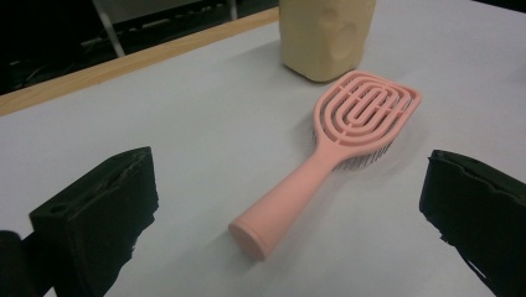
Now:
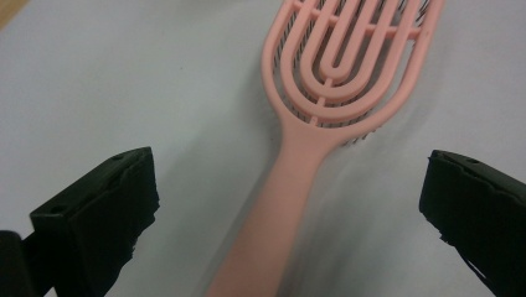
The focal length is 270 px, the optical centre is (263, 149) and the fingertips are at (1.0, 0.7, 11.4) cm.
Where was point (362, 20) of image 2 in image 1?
[374, 103]
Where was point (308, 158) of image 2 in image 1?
[330, 157]
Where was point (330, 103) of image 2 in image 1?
[349, 134]
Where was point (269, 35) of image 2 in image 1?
[321, 97]
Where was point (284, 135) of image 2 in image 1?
[318, 145]
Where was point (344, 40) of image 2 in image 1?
[362, 109]
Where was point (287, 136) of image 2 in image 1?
[319, 146]
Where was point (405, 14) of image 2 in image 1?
[397, 105]
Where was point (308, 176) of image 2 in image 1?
[328, 166]
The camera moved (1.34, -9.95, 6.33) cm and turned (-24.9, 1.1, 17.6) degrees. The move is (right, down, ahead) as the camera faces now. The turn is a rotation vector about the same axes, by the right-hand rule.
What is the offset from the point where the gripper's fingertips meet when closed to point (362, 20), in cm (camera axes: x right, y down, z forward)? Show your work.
Match in image 1: (374, 103)
Lens distortion: small
Corrected for the turn = (374, 103) rotated by (24.9, -1.1, -17.6) degrees = (349, -76)
Parallax in y = -76 - 20 = -96 px
Pixels from centre = -76 - 149 = -225 px
Depth = (focal length * move down - pixels from centre * move ahead) / parallax = (270 * (-9.95) - (-225) * 6.33) / (-96) = (-2686.5 - (-1424.25)) / (-96) = -1262.25 / (-96) = 13.1 cm
Right of the camera = (x - centre x) * depth / focal length = (362 - 263) * 13.1 / 270 = 4.8 cm
Down from the camera = (y - centre y) * depth / focal length = (20 - 149) * 13.1 / 270 = -6.3 cm
Offset = (right, down, depth) - fingertips = (4.8, -6.3, 13.1) - (1.0, 0.7, 11.4) = (3.8, -7.0, 1.7) cm
Between the fingers? no
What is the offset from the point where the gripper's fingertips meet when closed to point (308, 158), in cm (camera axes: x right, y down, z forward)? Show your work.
Match in image 1: (330, 157)
Lens distortion: small
Corrected for the turn = (330, 157) rotated by (24.9, -1.1, -17.6) degrees = (311, 12)
Parallax in y = 12 - 158 = -146 px
Pixels from centre = 12 - 149 = -137 px
Depth = (focal length * move down - pixels from centre * move ahead) / parallax = (270 * (-9.95) - (-137) * 6.33) / (-146) = (-2686.5 - (-867.21)) / (-146) = -1819.29 / (-146) = 12.5 cm
Right of the camera = (x - centre x) * depth / focal length = (308 - 263) * 12.5 / 270 = 2.1 cm
Down from the camera = (y - centre y) * depth / focal length = (158 - 149) * 12.5 / 270 = 0.4 cm
Offset = (right, down, depth) - fingertips = (2.1, 0.4, 12.5) - (1.0, 0.7, 11.4) = (1.1, -0.3, 1.1) cm
Between the fingers? maybe
